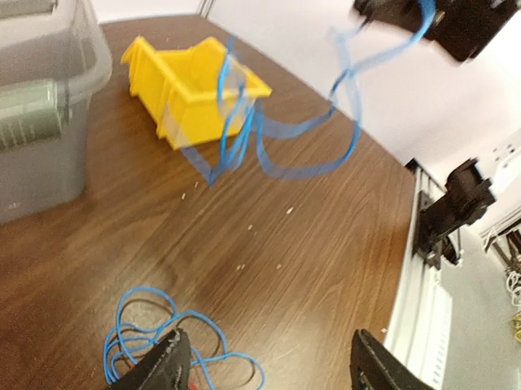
Relative to where the gripper currently aims, the yellow bin at pixel (174, 83) lies 9.4 centimeters to the left and 9.5 centimeters up.
In the tool frame, the grey bin at pixel (54, 54) is offset from the fingertips by 26.7 centimeters to the left, 15.8 centimeters up and 22.4 centimeters forward.
The along-axis distance from the fingertips to the yellow bin at pixel (174, 83) works out to 20.4 centimeters.
